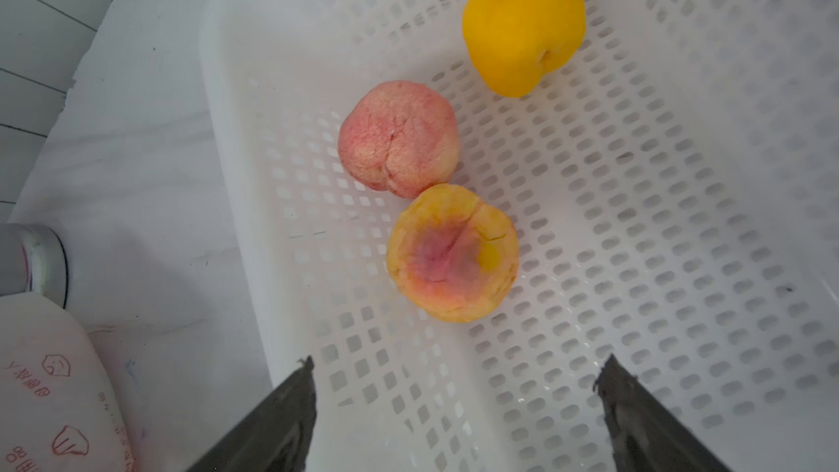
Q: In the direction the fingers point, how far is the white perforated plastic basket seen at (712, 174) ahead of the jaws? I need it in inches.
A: 4.7 in
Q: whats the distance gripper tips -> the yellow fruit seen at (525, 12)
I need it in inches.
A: 6.9 in
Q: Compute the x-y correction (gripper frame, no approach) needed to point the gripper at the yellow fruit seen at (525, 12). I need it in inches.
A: 1.4 in right; 3.6 in up
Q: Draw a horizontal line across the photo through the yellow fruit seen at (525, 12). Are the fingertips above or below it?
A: below
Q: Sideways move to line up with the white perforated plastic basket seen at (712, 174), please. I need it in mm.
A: 150 mm right
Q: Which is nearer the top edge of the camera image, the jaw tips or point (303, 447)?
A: the jaw tips
